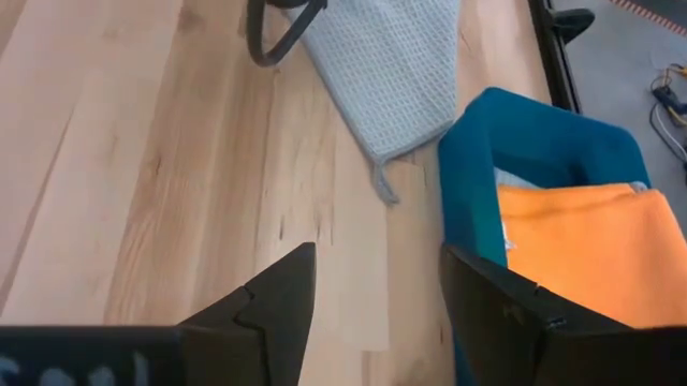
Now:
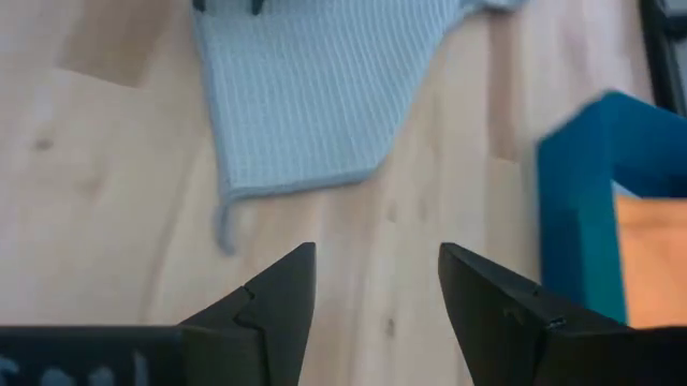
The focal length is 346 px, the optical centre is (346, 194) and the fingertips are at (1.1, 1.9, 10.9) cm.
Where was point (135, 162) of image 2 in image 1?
out of view
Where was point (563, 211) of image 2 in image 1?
[459, 205]
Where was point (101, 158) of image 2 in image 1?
out of view
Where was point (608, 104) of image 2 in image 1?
[486, 100]
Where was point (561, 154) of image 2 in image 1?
[456, 151]
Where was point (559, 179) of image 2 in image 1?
[455, 175]
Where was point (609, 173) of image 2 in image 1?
[491, 163]
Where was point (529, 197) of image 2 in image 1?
[432, 195]
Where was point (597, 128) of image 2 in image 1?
[480, 122]
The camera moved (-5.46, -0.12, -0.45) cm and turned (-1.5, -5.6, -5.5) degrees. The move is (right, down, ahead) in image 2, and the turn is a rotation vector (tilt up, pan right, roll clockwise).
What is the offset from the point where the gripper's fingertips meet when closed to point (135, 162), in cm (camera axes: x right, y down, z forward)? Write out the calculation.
Match in image 1: out of view, so can't triangulate
Depth ≈ 20.5 cm
Right of the camera = (x - centre x) * depth / focal length = (135 - 346) * 20.5 / 346 = -12.5 cm
Down from the camera = (y - centre y) * depth / focal length = (162 - 194) * 20.5 / 346 = -1.9 cm
Offset = (right, down, depth) - fingertips = (-12.5, -1.9, 20.5) - (1.1, 1.9, 10.9) = (-13.6, -3.8, 9.6) cm
Between the fingers? no
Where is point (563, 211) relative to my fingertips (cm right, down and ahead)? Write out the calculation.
Match in image 1: (459, 205)
Lens distortion: small
Corrected for the turn = (459, 205) rotated by (1.5, 5.6, 5.5) degrees = (496, 209)
Parallax in x = 496 - 563 = -67 px
Pixels from centre = 496 - 346 = 150 px
Depth = (focal length * move right - pixels from centre * move ahead) / parallax = (346 * (-5.46) - 150 * (-0.45)) / (-67) = (-1889.16 - (-67.5)) / (-67) = -1821.66 / (-67) = 27.2 cm
Right of the camera = (x - centre x) * depth / focal length = (563 - 346) * 27.2 / 346 = 17.1 cm
Down from the camera = (y - centre y) * depth / focal length = (211 - 194) * 27.2 / 346 = 1.3 cm
Offset = (right, down, depth) - fingertips = (17.1, 1.3, 27.2) - (1.1, 1.9, 10.9) = (16.0, -0.6, 16.3) cm
Between the fingers? no
